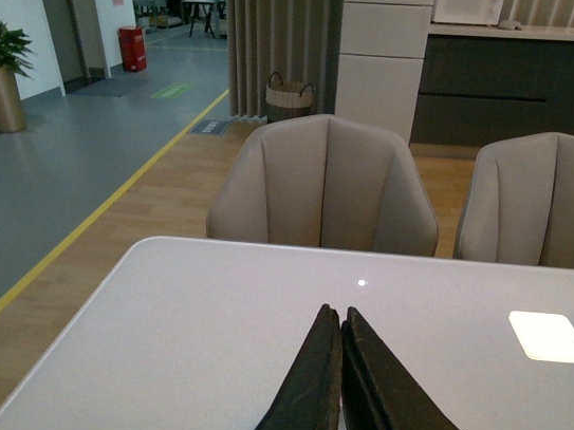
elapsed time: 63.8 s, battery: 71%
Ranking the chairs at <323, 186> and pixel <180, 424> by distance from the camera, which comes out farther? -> the chairs at <323, 186>
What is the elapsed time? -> 63.8 s
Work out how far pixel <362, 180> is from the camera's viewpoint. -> about 88.2 centimetres
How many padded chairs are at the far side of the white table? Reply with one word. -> Two
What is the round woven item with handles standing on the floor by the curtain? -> A basket
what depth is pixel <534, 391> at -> about 48.9 centimetres
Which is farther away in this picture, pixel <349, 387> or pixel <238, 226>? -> pixel <238, 226>
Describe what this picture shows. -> A dark gripper reaches over a white table with padded beige seats behind it, in a room with wooden flooring, a curtain and cabinets.
